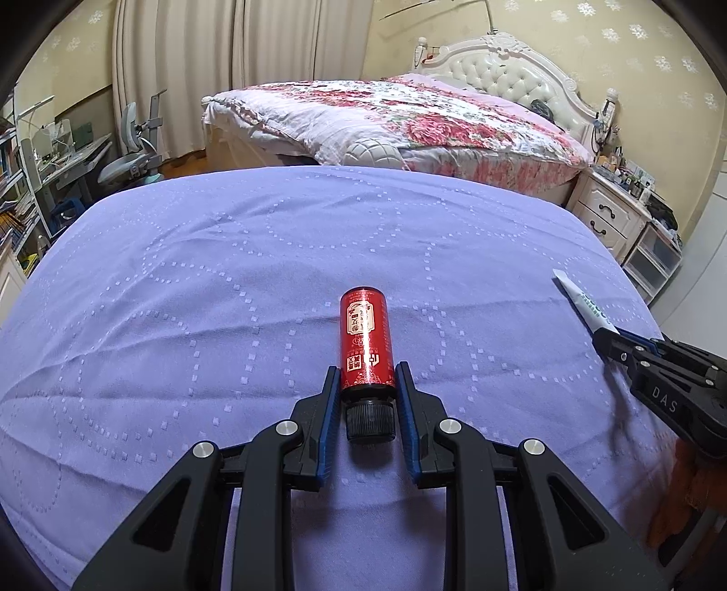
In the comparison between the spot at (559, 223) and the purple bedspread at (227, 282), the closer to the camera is the purple bedspread at (227, 282).
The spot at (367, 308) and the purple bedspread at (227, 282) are 10 centimeters apart.
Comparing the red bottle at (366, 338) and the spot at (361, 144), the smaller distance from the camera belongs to the red bottle at (366, 338).
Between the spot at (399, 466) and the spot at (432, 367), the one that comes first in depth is the spot at (399, 466).
